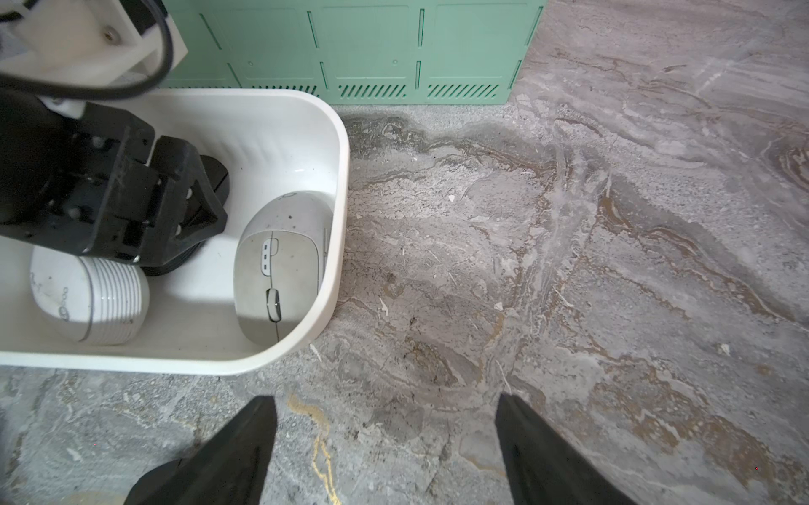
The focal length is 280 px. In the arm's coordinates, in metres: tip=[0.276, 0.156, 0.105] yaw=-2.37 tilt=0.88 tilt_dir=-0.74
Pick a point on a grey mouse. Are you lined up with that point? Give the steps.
Grey mouse: at (282, 251)
Spot straight below the gripper: (406, 398)
Error right in the image ≈ -0.076 m
Error up in the image ≈ 0.078 m
Image right, in the arm's axes = (cos(yaw), sin(yaw)) = (cos(-2.37), sin(-2.37)) = (-0.717, -0.697)
Image up, in the arm's axes = (-sin(yaw), cos(yaw)) = (0.697, -0.717)
Move = error right × image right + error up × image up = -0.076 × (-0.717, -0.697) + 0.078 × (0.697, -0.717) = (0.109, -0.003) m
New position = tip + move = (0.276, 0.156) + (0.109, -0.003) = (0.385, 0.153) m
Length of the move = √(0.109² + (-0.003)²) = 0.109 m
Lined up (within 0.02 m)? 0.109 ≥ 0.02, so no
